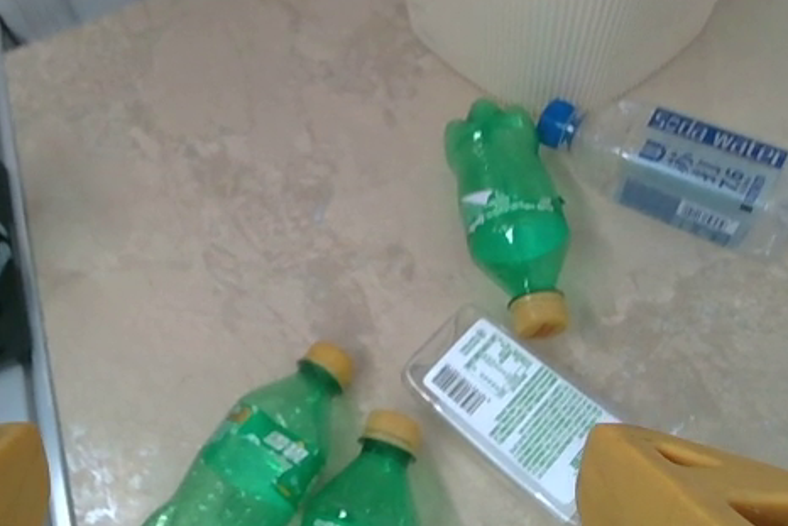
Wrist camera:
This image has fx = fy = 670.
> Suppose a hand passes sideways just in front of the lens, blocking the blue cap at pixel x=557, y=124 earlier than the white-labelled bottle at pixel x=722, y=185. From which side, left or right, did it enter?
left
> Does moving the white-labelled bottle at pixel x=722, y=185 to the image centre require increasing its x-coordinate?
no
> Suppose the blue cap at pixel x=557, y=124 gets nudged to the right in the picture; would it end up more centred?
no
